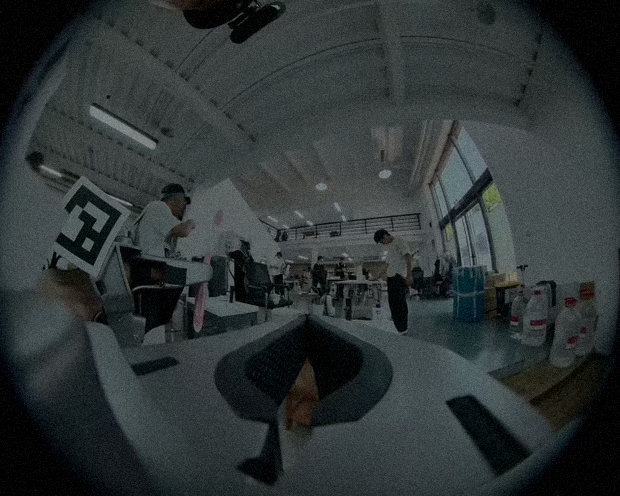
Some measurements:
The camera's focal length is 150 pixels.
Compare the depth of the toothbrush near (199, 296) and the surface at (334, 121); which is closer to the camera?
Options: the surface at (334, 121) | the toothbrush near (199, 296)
the toothbrush near (199, 296)

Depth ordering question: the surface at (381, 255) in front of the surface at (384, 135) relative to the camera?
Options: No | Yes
No

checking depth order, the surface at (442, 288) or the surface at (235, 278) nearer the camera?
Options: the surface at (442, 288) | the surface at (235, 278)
the surface at (235, 278)

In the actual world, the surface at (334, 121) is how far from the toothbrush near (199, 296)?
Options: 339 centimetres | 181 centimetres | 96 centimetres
181 centimetres

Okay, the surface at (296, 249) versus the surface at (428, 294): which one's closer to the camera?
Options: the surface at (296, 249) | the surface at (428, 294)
the surface at (428, 294)

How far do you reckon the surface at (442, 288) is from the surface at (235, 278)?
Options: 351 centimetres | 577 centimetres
577 centimetres

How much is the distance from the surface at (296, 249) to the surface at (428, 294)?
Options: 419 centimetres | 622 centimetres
622 centimetres

